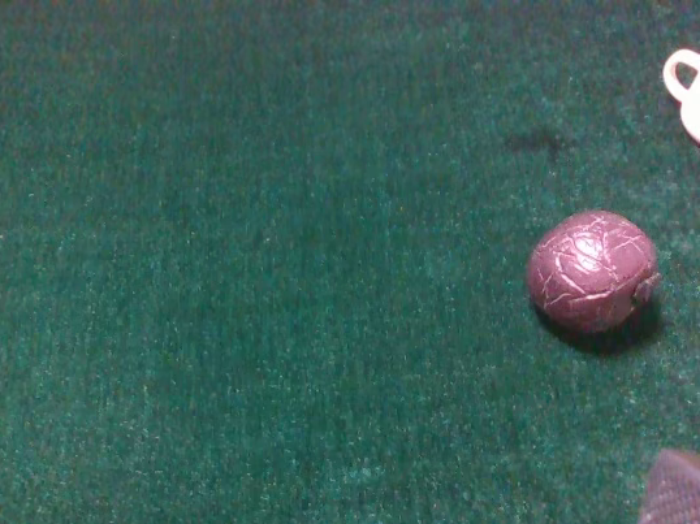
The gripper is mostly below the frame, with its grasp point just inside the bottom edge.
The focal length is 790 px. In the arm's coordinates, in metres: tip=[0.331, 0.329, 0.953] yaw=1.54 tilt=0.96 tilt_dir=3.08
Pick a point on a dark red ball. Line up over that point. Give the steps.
Dark red ball: at (592, 269)
Going straight down, the gripper lands: below the image
Error right in the image ~ 0.150 m
Error up in the image ~ 0.179 m
Image right, in the arm's axes = (cos(yaw), sin(yaw)) = (cos(1.54), sin(1.54)) = (0.031, 1.000)
Image up, in the arm's axes = (-sin(yaw), cos(yaw)) = (-1.000, 0.031)
Move = error right * image right + error up * image up = 0.150 * (0.031, 1.000) + 0.179 * (-1.000, 0.031) = (-0.174, 0.156) m
Goal = tip + move = (0.331, 0.329) + (-0.174, 0.156) = (0.157, 0.485) m
Length of the move = sqrt((-0.174)**2 + 0.156**2) = 0.234 m
Lined up to begin with (within 0.02 m)? 0.234 >= 0.02, so no
